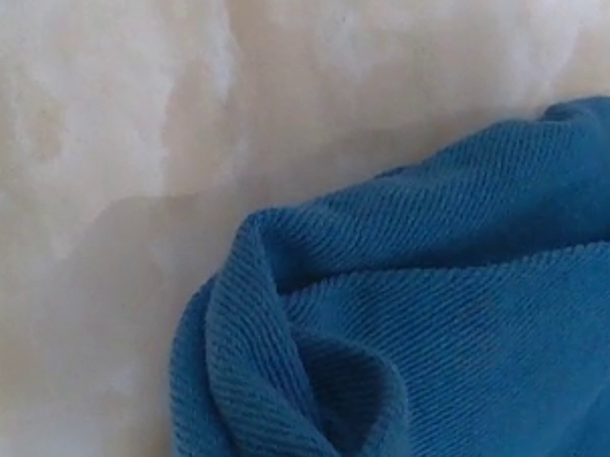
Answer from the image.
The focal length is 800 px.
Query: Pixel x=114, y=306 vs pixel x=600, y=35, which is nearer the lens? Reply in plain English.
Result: pixel x=114, y=306
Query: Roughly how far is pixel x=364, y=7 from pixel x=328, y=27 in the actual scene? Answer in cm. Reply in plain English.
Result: 1.1 centimetres or so.
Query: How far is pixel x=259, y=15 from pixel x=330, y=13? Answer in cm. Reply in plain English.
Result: The distance is about 1.7 centimetres.
